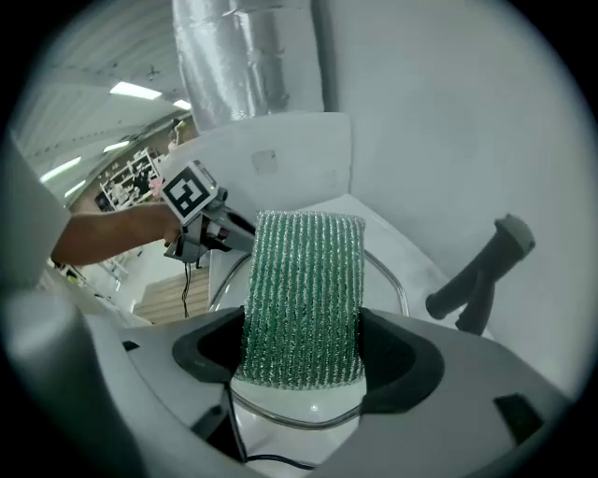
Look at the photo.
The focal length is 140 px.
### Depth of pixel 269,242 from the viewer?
91 millimetres

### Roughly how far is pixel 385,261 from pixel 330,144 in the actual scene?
330 millimetres

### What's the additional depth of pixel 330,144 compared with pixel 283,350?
272 millimetres

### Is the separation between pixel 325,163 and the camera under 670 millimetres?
yep

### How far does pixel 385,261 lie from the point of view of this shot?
246 millimetres

